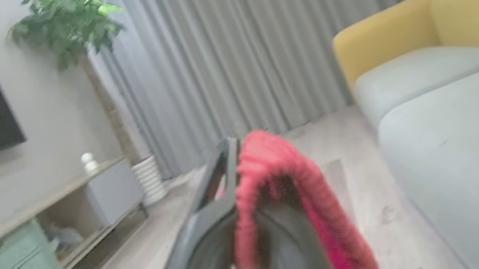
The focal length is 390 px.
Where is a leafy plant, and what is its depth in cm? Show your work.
Location: (68, 26)
Edges: (15, 42), (106, 1)
Apparent span = sqrt((106 - 15)^2 + (42 - 1)^2) = 100 px
Physical span ≈ 73.3 cm
Depth = focal length * physical span / apparent span = 390 * 73.3 / 100 = 285.9 cm
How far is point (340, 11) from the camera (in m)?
3.397
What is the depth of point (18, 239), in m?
1.797
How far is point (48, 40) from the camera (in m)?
2.887
